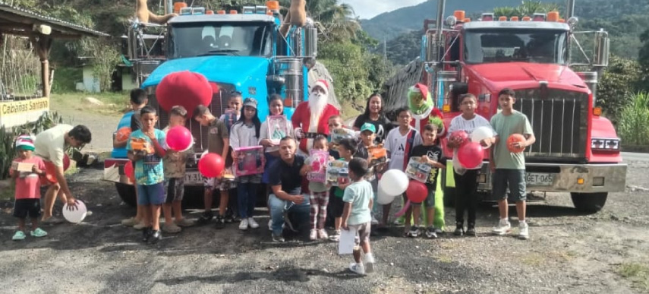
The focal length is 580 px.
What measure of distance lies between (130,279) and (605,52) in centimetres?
677

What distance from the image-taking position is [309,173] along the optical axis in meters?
5.81

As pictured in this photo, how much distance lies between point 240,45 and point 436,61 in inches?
113

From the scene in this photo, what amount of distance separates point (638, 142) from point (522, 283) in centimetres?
1834

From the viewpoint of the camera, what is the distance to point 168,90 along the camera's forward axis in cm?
644

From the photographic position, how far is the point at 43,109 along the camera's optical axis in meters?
12.9

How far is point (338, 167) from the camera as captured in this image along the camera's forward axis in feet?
17.9

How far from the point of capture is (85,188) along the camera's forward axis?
9.09 m

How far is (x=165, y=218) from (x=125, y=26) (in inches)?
1232

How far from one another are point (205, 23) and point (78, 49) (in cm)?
2809

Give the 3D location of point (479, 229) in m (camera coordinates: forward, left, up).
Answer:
(6.57, -1.77, -0.94)

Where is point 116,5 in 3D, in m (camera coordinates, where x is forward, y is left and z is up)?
(38.18, 13.63, 9.25)

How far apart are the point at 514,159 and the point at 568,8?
4.01m

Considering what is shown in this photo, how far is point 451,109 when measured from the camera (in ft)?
26.9

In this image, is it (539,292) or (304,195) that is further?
(304,195)

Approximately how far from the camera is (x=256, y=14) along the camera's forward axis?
8798 mm

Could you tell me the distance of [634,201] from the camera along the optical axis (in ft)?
27.2

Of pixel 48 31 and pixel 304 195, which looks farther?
pixel 48 31

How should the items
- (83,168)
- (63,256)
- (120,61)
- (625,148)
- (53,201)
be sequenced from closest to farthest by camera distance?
(63,256) → (53,201) → (83,168) → (625,148) → (120,61)

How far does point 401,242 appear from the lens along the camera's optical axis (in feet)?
19.5

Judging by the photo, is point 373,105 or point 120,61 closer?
point 373,105

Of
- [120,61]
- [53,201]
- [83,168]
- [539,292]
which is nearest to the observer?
[539,292]

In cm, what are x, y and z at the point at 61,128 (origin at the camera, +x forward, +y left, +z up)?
(634, 286, 20)
